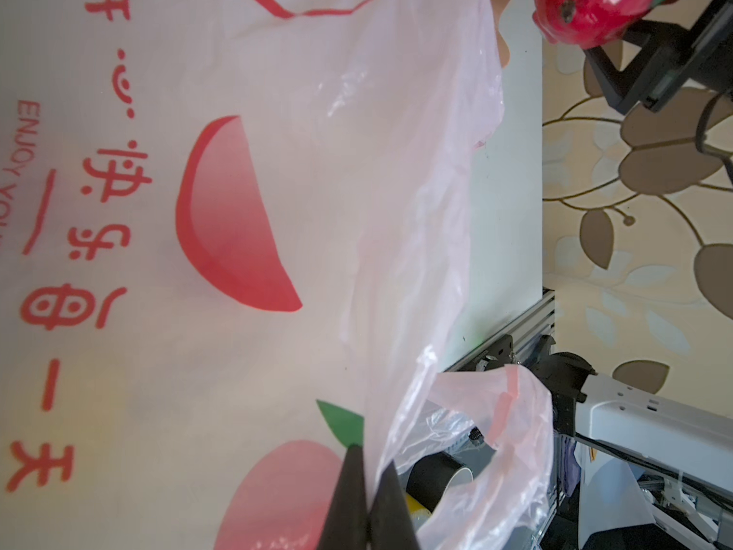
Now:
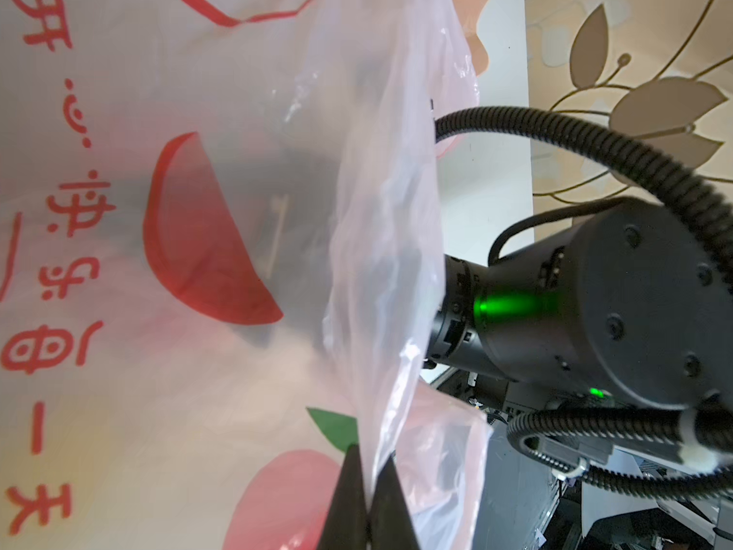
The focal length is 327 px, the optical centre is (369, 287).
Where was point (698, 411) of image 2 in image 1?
moved
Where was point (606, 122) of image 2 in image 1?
[618, 130]
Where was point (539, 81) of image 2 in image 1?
[553, 86]
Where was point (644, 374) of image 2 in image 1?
moved
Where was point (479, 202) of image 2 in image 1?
[491, 200]
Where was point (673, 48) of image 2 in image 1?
hidden
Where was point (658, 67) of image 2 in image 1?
hidden
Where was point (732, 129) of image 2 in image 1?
out of view
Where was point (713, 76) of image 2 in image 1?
hidden
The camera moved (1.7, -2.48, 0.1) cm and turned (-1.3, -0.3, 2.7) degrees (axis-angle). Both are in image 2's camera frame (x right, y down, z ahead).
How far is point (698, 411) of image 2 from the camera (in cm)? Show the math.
In image 1: it moved, so can't triangulate
Estimated depth ≈ 10.1 cm
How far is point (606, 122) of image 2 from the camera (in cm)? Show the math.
In image 1: (618, 130)
Lens distortion: small, but non-square pixels can throw off triangulation
Estimated depth ≈ 57.1 cm
